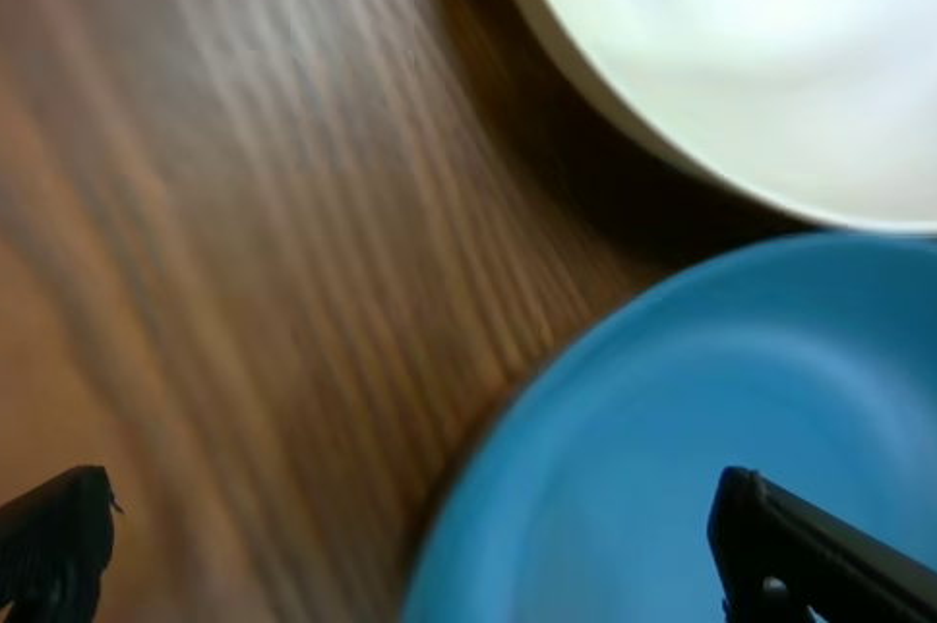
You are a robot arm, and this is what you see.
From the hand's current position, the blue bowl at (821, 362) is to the right.
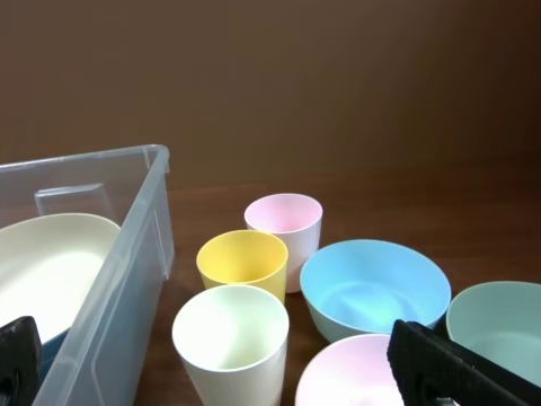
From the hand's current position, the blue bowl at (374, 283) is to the right.
